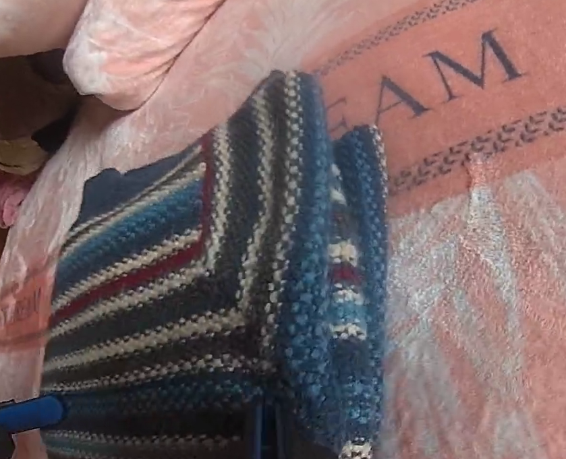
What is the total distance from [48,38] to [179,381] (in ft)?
1.71

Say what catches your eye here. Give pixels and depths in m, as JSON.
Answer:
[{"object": "sweater", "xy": [200, 305], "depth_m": 0.159}]

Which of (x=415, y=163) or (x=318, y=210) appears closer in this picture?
(x=318, y=210)

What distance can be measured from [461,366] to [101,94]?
49.2 centimetres

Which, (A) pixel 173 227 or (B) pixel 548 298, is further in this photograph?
(A) pixel 173 227

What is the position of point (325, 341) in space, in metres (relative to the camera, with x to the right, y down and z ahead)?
(0.014, 0.036, 0.130)

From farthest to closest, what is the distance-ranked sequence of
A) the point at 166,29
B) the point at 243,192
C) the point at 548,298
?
1. the point at 166,29
2. the point at 243,192
3. the point at 548,298

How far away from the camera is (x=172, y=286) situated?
0.579ft

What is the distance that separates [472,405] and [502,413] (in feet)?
0.04

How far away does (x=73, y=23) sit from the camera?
1.501 feet

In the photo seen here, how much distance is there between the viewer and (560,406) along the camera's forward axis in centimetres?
10.2

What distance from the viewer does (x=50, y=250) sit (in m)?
0.55

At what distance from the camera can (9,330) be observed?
60.4 centimetres

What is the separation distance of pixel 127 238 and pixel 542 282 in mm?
202

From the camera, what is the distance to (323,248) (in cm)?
14.5

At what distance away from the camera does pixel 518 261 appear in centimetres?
13.4

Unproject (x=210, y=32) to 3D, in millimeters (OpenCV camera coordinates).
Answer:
(-83, -240, 454)

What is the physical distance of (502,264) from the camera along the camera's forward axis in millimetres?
138
